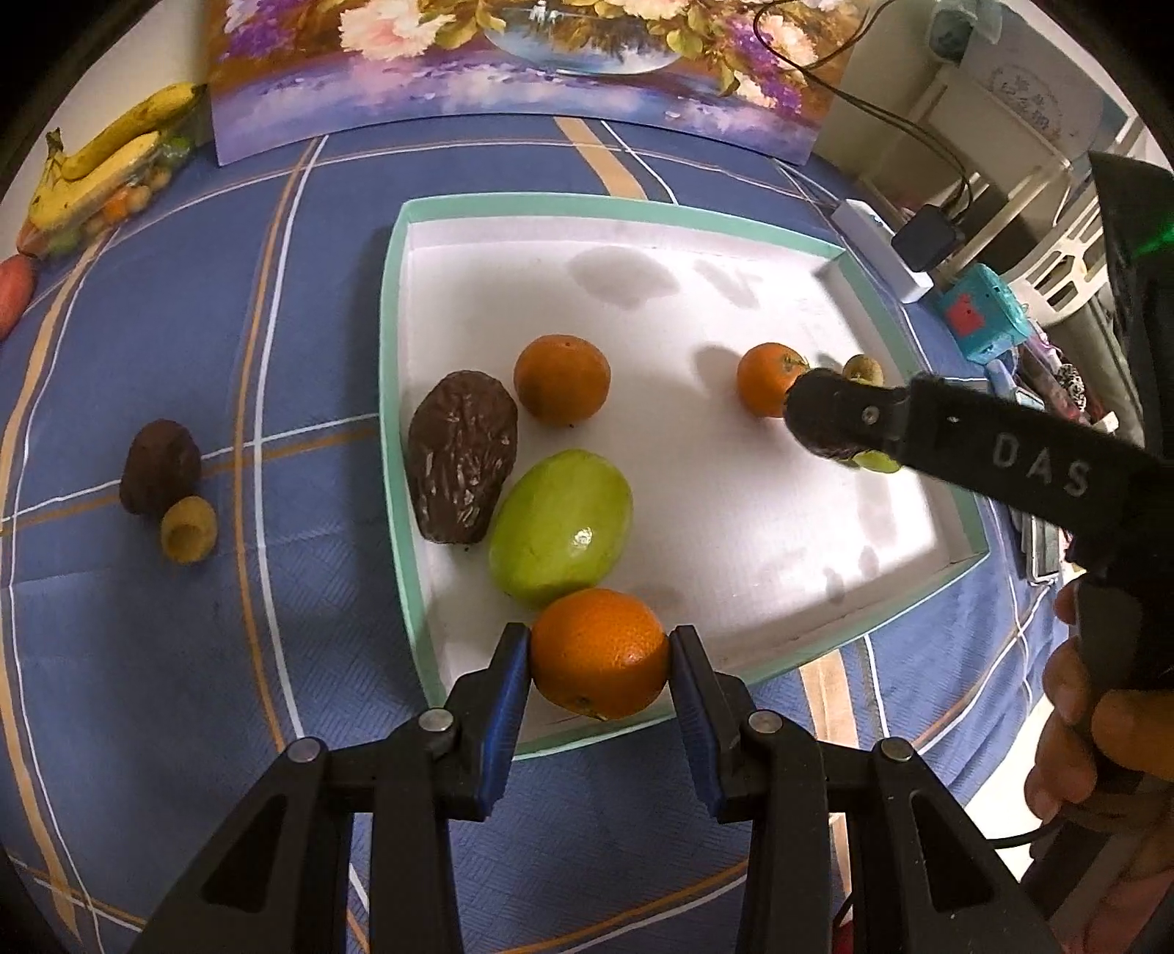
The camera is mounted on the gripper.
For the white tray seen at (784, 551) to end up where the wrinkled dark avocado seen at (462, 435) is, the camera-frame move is 4.8 inches to the left, 1.6 inches up and 2.0 inches back.
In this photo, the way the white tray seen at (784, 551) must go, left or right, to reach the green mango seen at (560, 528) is left.
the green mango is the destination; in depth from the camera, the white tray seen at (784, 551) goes closer
